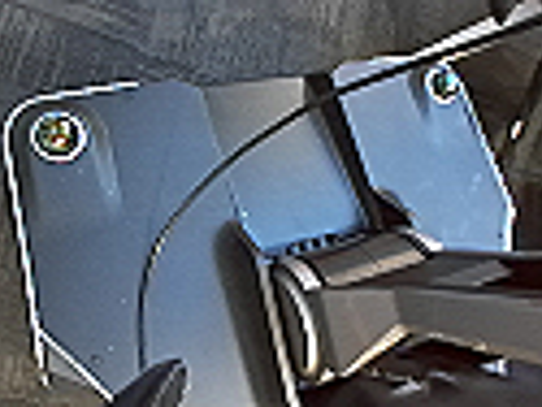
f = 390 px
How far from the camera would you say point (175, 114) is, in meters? roughly 0.47 meters
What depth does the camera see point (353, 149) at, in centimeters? roughly 55 centimeters
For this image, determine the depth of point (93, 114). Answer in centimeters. roughly 44 centimeters
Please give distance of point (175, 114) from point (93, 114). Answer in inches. roughly 4 inches
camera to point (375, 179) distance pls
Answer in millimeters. roughly 543 millimeters
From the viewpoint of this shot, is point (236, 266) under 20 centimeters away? no
